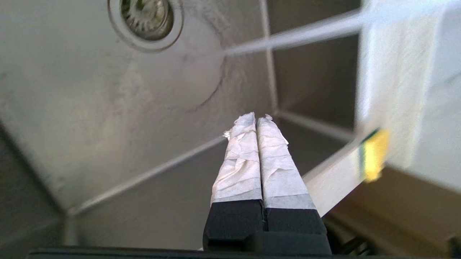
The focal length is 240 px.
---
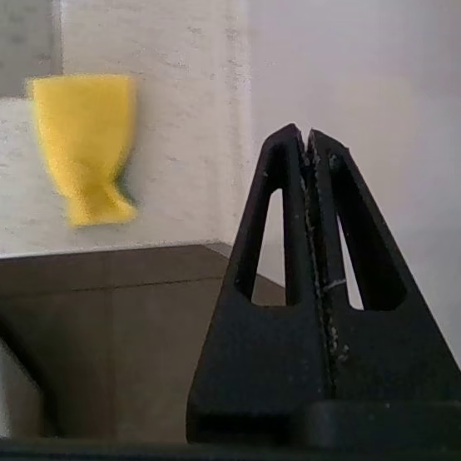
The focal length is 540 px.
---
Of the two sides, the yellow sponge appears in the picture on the left.
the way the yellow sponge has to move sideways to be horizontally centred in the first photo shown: left.
